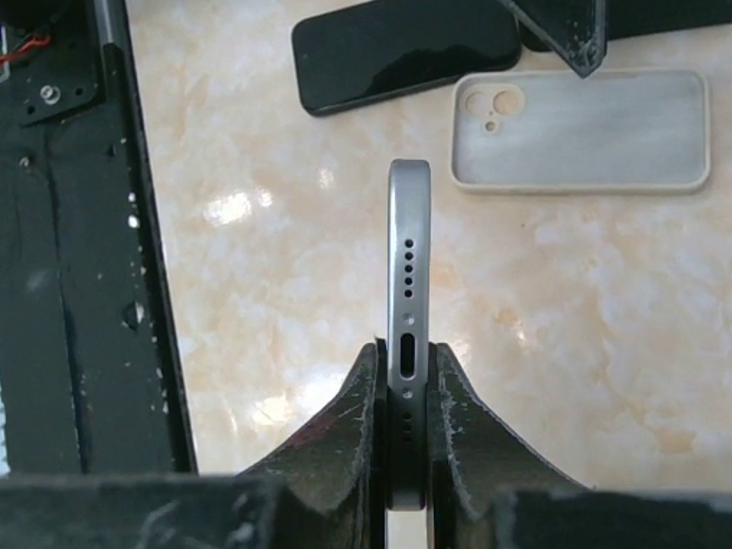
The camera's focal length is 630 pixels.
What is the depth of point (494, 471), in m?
0.08
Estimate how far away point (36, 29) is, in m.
0.46
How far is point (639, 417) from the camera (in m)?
0.34
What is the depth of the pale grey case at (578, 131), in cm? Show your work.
Physical size: about 15.3 cm
Opposite edges: (453, 131), (708, 131)
Size in pixels = 708 - 453 = 255 px
Distance from the camera = focal length * physical size / size in pixels = 630 * 15.3 / 255 = 37.8 cm
